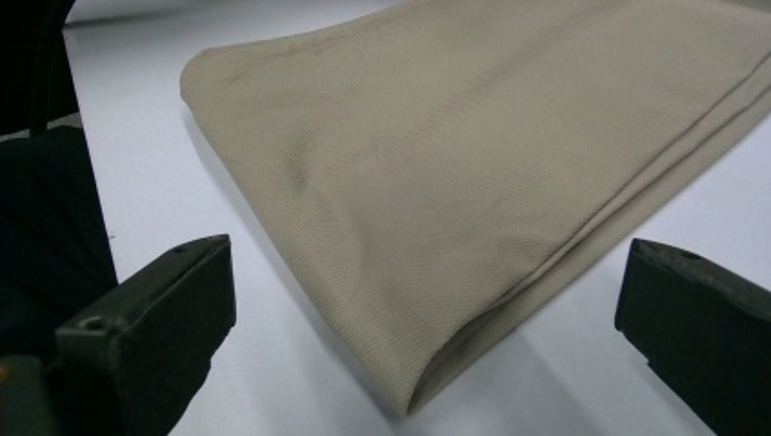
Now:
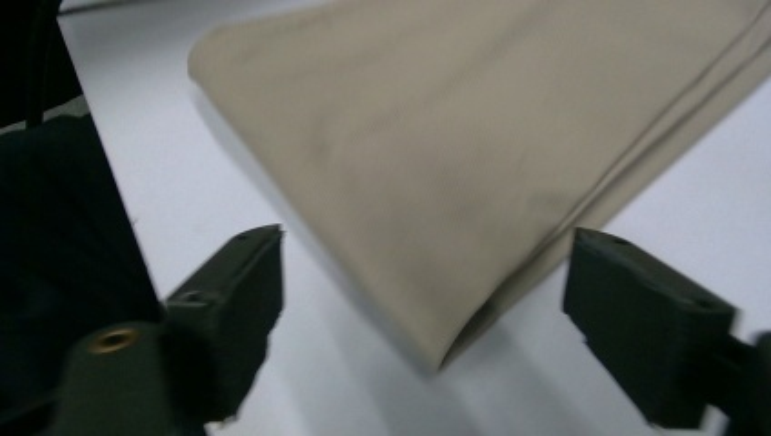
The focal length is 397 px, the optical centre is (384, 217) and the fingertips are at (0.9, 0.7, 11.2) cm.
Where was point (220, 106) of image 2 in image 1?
[207, 124]
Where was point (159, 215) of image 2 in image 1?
[137, 231]
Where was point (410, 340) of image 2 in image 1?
[373, 380]
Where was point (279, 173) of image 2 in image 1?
[256, 196]
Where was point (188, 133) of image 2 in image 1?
[175, 150]
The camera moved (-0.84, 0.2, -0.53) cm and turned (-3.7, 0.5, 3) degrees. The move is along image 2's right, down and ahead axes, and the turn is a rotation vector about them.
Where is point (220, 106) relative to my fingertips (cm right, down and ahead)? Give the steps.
In image 1: (207, 124)
Lens distortion: small
Corrected for the turn = (207, 124) rotated by (3.7, -0.5, -3) degrees = (194, 106)
Disparity in x = 194 - 220 = -26 px
Pixels from centre = 194 - 384 = -190 px
Depth = (focal length × move right - pixels from centre × move ahead) / disparity = (397 × (-0.84) - (-190) × (-0.53)) / (-26) = (-333.48 - 100.7) / (-26) = -434.18 / (-26) = 16.7 cm
Right of the camera = (x - centre x) × depth / focal length = (220 - 384) × 16.7 / 397 = -6.9 cm
Down from the camera = (y - centre y) × depth / focal length = (106 - 217) × 16.7 / 397 = -4.7 cm
From the fingertips = (right, down, depth) - fingertips = (-6.9, -4.7, 16.7) - (0.9, 0.7, 11.2) = (-7.8, -5.4, 5.5) cm
If I closed now, would that point be between the fingertips? no
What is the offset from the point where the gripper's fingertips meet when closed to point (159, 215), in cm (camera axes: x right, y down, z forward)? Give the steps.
In image 1: (137, 231)
Lens distortion: small
Corrected for the turn = (137, 231) rotated by (3.7, -0.5, -3) degrees = (133, 218)
Disparity in x = 133 - 159 = -26 px
Pixels from centre = 133 - 384 = -251 px
Depth = (focal length × move right - pixels from centre × move ahead) / disparity = (397 × (-0.84) - (-251) × (-0.53)) / (-26) = (-333.48 - 133.03) / (-26) = -466.51 / (-26) = 17.9 cm
Right of the camera ≈ -10.3 cm
Down from the camera ≈ -0.1 cm
From the fingertips = (right, down, depth) - fingertips = (-10.3, -0.1, 17.9) - (0.9, 0.7, 11.2) = (-11.2, -0.8, 6.7) cm
If I closed now, would that point be between the fingertips? no
